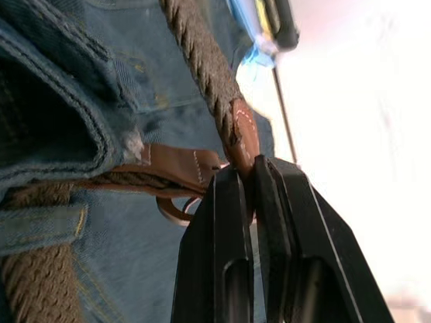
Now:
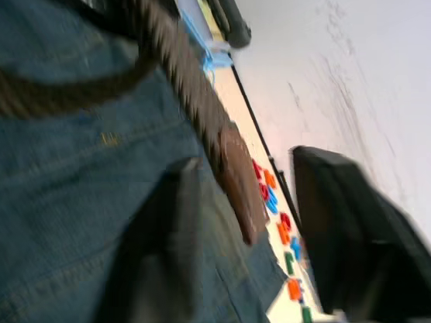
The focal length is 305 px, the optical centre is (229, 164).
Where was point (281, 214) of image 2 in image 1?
hidden
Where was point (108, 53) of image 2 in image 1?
hidden
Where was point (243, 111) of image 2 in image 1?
[277, 114]
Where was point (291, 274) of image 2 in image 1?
hidden
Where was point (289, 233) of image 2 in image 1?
hidden
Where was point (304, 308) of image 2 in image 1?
hidden
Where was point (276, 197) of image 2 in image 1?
hidden
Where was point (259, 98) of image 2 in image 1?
[295, 104]
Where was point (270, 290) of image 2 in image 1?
hidden
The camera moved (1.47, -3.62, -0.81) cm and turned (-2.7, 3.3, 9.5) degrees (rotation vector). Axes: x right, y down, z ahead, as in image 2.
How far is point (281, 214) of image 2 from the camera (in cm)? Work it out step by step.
Same point in image 1: hidden, so can't triangulate
Depth ≈ 62.8 cm
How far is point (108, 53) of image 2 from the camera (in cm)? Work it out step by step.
Same point in image 1: hidden, so can't triangulate
Depth ≈ 28.2 cm
